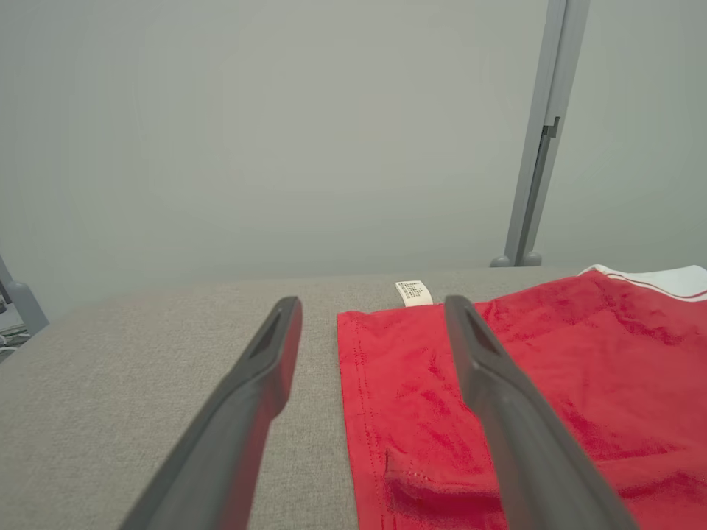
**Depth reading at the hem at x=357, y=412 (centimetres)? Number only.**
22.5

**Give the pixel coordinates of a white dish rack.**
No white dish rack visible.

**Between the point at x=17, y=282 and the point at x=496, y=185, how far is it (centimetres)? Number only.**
91.9

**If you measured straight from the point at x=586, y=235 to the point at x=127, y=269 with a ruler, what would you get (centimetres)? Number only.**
90.3

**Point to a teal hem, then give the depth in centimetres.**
Teal hem not found.

